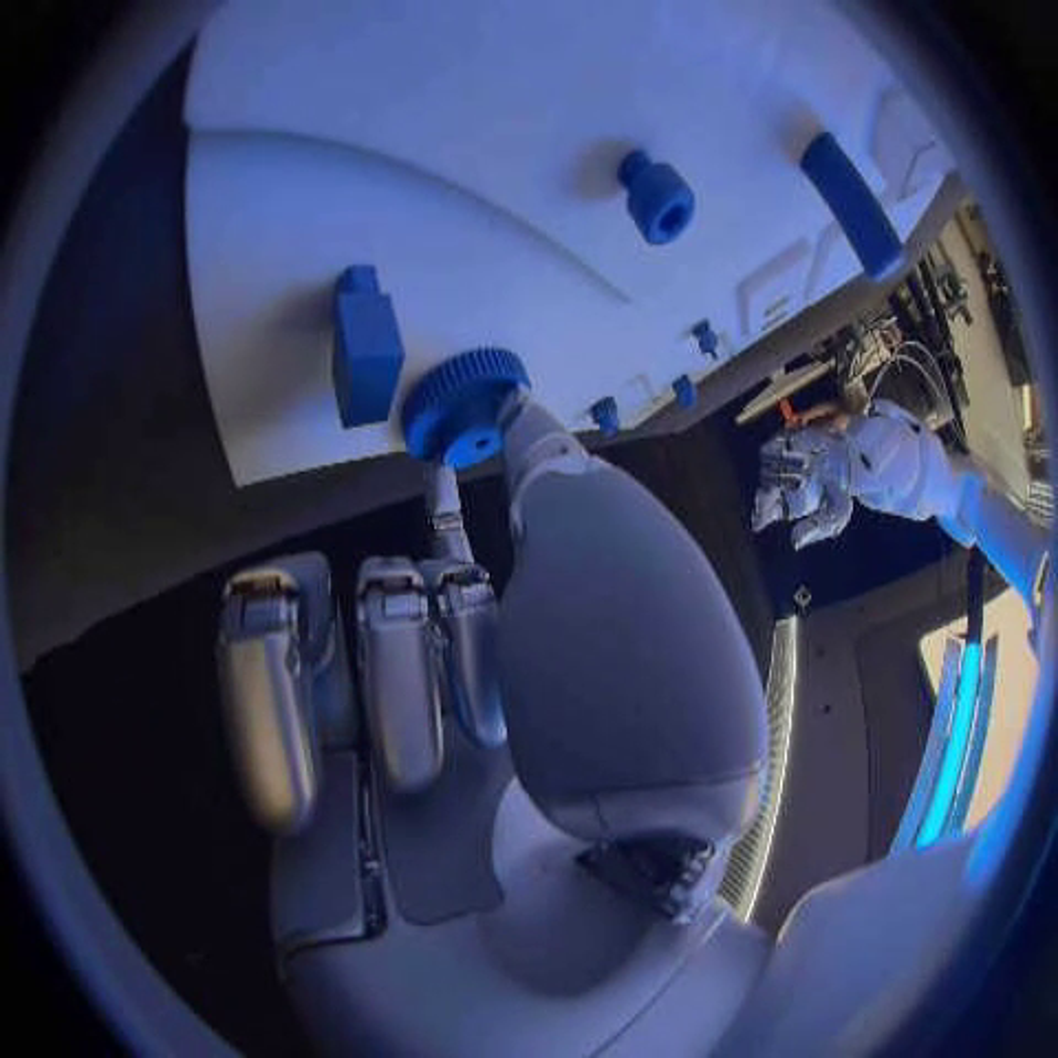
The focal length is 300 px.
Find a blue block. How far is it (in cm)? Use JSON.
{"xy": [366, 347], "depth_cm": 5.1}
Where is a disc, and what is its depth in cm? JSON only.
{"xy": [466, 404], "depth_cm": 12.0}
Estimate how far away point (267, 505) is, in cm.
13.3
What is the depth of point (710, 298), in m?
0.136
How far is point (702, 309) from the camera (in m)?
0.145
